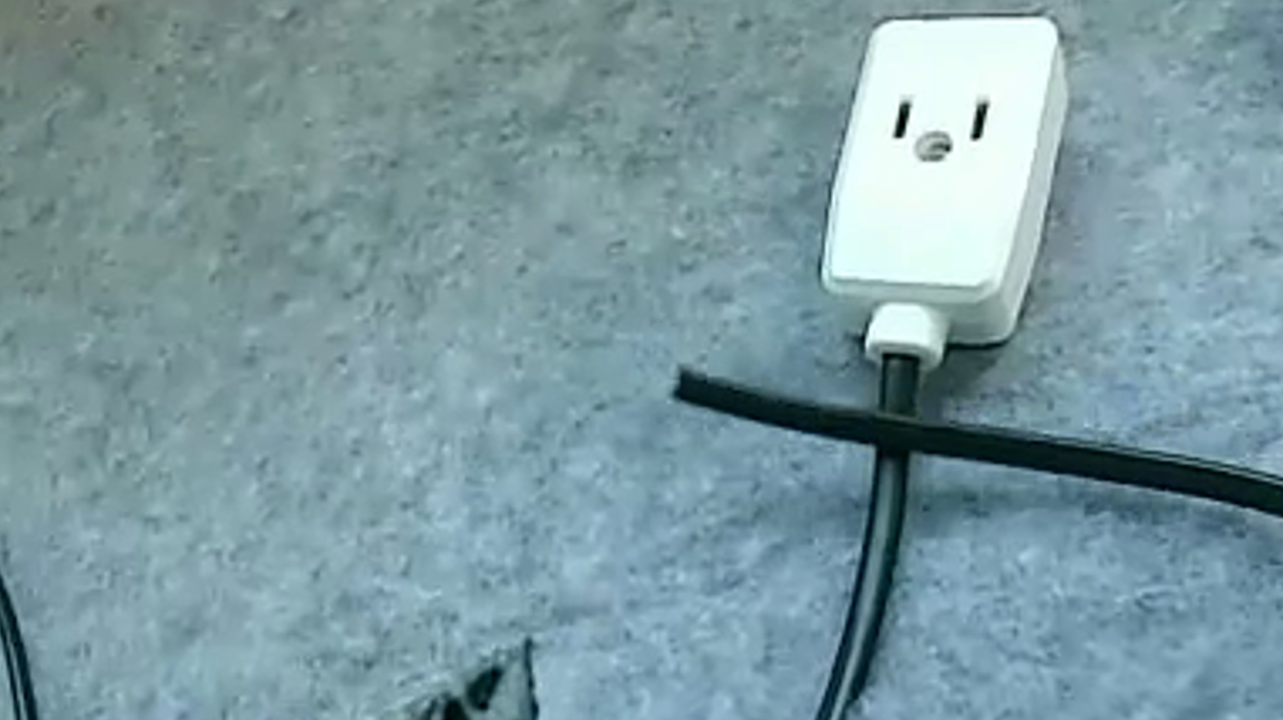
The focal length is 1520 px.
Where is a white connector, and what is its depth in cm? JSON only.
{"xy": [954, 132], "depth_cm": 22.9}
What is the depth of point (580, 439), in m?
0.246
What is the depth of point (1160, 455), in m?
0.208
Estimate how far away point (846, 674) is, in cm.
20.6
